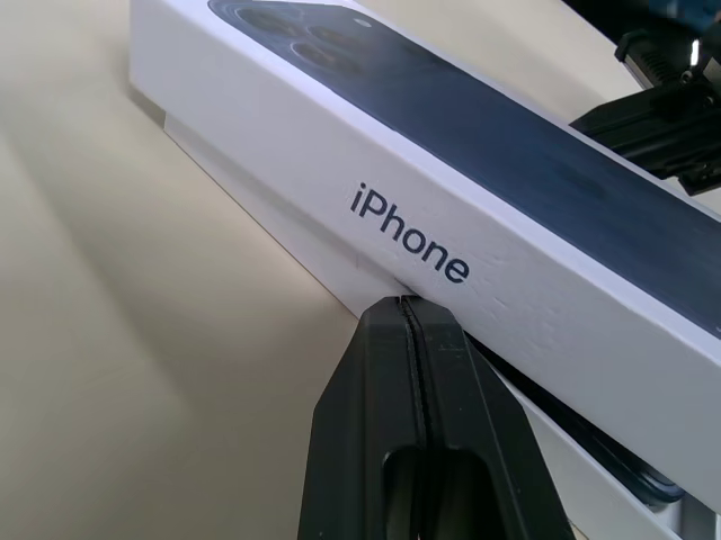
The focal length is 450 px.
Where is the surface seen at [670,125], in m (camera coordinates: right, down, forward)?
(0.106, -0.051, 0.149)

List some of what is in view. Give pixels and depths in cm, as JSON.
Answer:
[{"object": "dark strip", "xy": [631, 478], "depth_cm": 8.6}, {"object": "lettering", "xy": [408, 233], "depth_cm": 8.8}]

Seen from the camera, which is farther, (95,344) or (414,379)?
(95,344)

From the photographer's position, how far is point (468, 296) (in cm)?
8.4

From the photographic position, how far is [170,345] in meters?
0.091

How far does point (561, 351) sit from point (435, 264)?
2.8cm

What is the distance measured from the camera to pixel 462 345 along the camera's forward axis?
0.070m

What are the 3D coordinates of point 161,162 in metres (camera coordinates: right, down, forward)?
(-0.054, -0.030, 0.116)

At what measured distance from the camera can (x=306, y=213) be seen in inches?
4.10

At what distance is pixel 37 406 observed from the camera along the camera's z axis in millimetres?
77

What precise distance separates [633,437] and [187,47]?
0.129m

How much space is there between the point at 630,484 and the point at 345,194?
0.083m

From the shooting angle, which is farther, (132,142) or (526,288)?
(132,142)

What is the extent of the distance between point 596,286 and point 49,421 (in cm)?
9.9

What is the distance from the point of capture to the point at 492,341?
0.083m

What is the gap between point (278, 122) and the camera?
9.8 centimetres

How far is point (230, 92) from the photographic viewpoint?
0.340 feet
